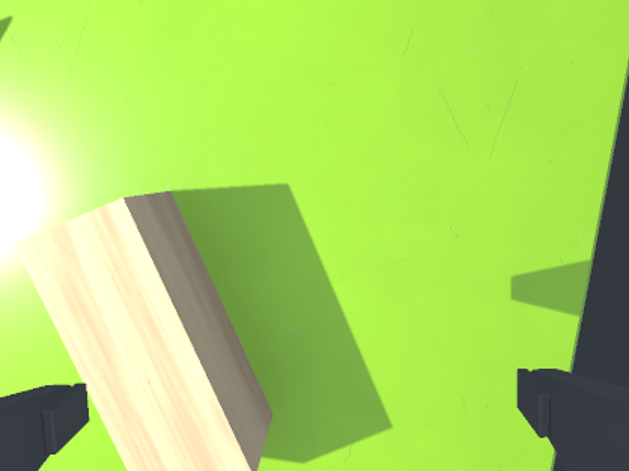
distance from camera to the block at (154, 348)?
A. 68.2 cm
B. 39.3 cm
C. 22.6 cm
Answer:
C. 22.6 cm
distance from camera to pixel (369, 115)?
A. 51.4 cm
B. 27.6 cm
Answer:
B. 27.6 cm
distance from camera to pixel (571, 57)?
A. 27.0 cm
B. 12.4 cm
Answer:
A. 27.0 cm
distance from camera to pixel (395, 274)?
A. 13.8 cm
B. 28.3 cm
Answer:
B. 28.3 cm
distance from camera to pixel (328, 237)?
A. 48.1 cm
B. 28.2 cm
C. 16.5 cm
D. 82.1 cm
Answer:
B. 28.2 cm
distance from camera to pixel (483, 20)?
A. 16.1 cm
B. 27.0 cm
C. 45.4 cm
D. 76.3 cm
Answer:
B. 27.0 cm
